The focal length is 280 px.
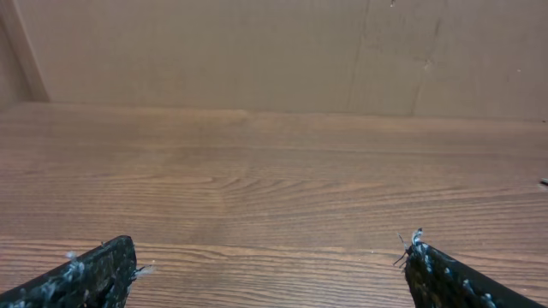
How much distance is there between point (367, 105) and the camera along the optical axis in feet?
2.033

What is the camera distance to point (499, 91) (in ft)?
1.969

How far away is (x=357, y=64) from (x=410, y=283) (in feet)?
1.796

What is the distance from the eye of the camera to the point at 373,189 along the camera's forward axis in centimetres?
39.6

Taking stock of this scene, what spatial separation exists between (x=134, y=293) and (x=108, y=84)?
0.503 meters

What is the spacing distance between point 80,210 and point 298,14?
18.82 inches

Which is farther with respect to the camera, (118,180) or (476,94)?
(476,94)

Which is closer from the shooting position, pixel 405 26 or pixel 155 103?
pixel 405 26

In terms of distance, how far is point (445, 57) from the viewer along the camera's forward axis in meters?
0.566

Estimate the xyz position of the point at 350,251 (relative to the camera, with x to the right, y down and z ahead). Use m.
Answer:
(0.083, 0.106, 0.304)

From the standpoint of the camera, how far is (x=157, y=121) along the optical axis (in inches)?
21.88

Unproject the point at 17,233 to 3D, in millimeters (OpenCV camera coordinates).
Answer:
(-288, 88, 309)

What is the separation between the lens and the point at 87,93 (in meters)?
0.611

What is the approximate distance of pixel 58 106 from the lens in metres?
0.604

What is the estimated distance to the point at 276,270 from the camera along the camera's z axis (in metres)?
0.280

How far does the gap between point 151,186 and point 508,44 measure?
0.710m

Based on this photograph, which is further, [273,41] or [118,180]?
[273,41]
